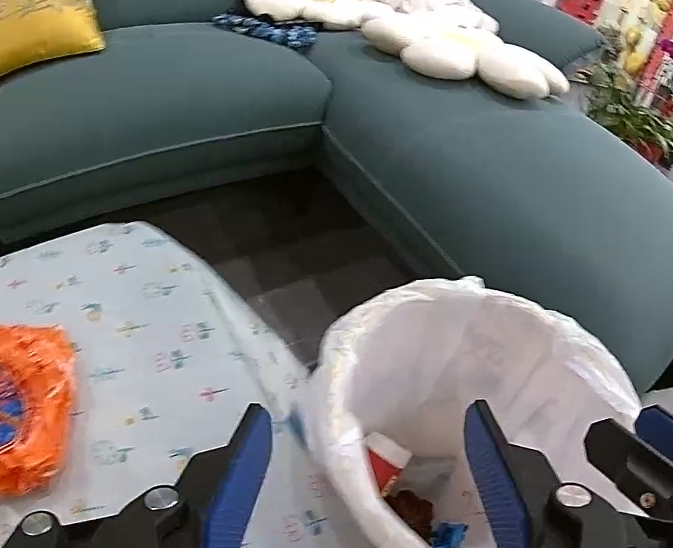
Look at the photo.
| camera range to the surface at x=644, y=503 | 10.0 centimetres. |
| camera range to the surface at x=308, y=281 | 99.0 centimetres. |
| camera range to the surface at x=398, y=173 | 72.0 centimetres. |
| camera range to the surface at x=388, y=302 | 32.0 centimetres. |
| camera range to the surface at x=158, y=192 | 80.8 centimetres. |
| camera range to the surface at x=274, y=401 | 28.0 centimetres. |
